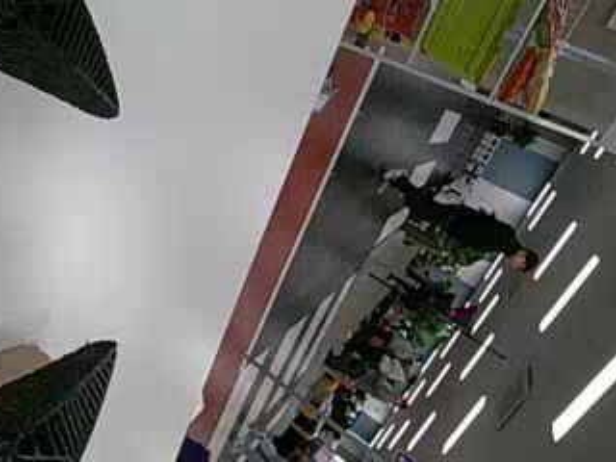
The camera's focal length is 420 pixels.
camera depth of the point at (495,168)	10.75 meters.
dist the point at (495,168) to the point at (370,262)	5.72 meters.
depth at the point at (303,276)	4.12 meters.
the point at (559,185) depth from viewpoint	10.25 meters.
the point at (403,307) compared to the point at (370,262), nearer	The point at (370,262).
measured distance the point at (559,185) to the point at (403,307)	4.76 meters.
